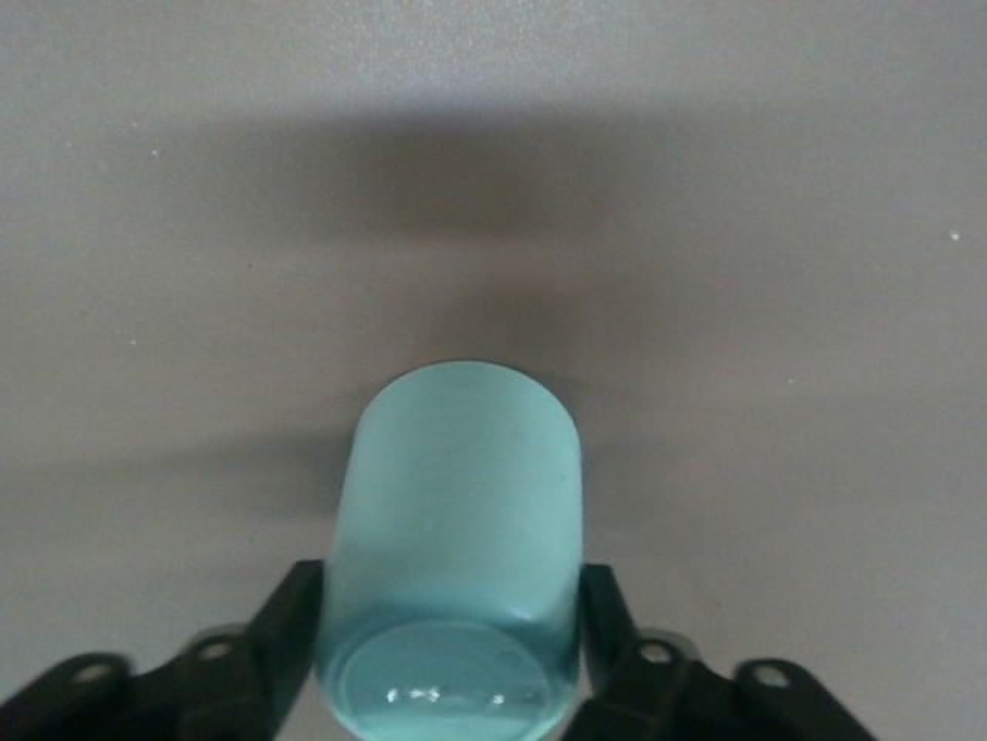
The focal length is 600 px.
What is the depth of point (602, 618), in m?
0.13
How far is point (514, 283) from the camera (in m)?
0.17
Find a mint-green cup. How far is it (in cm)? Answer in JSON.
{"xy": [448, 636], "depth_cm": 11.9}
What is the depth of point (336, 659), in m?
0.12
